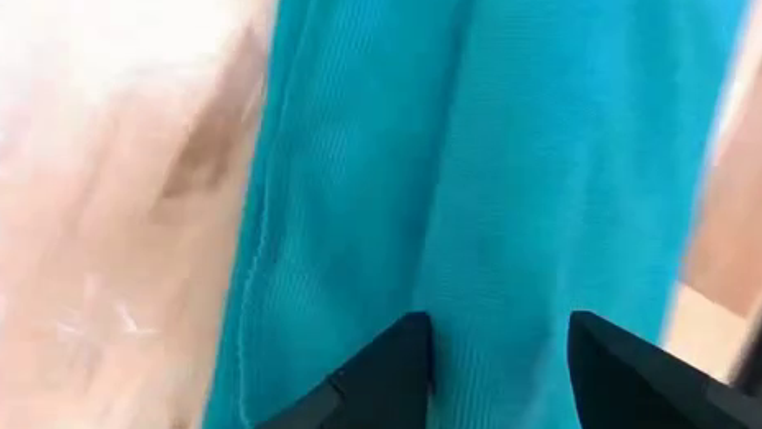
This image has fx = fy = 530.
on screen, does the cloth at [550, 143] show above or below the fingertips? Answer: Above.
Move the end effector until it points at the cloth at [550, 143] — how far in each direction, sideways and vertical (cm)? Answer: 1.1cm to the right / 3.7cm up.
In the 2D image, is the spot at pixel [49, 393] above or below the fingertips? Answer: Below.
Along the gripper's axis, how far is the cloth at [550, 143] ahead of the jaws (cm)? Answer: 2.1cm.
